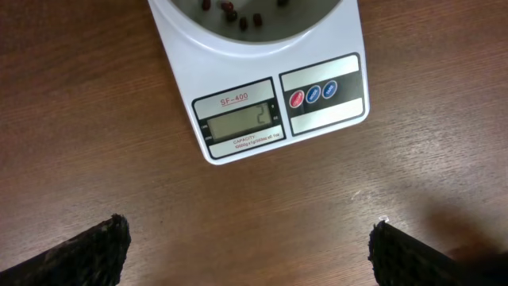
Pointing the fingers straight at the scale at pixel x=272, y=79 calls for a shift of 1.5 centimetres to the right and 2.7 centimetres up.
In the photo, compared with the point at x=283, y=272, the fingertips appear higher.
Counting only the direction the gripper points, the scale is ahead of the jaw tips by 13.9 centimetres.
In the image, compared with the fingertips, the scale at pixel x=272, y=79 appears higher.
